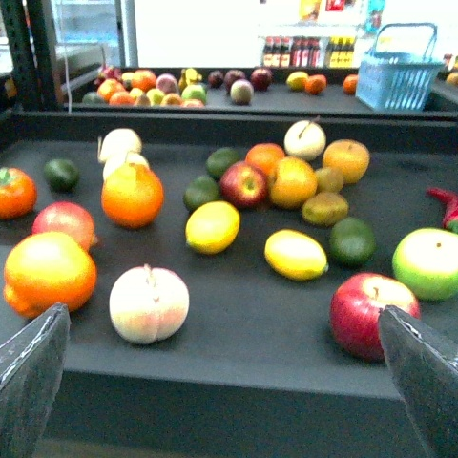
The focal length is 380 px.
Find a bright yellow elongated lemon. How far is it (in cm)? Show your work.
Location: (296, 255)
Opposite edges: (266, 241), (326, 271)
Size in the image = √((326 − 266)² + (271 − 241)²) = 67 px
Real size ≈ 8.5 cm
Depth = focal length × real size / size in the image = 380 × 8.5 / 67 = 48.2 cm
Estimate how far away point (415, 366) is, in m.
0.09
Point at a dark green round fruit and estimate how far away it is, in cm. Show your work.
Location: (352, 240)
Opposite edges: (329, 241), (374, 241)
Size in the image = 374 − 329 = 45 px
Real size ≈ 5.7 cm
Depth = focal length × real size / size in the image = 380 × 5.7 / 45 = 48.1 cm
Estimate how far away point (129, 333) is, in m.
0.37
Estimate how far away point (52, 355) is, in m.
0.09
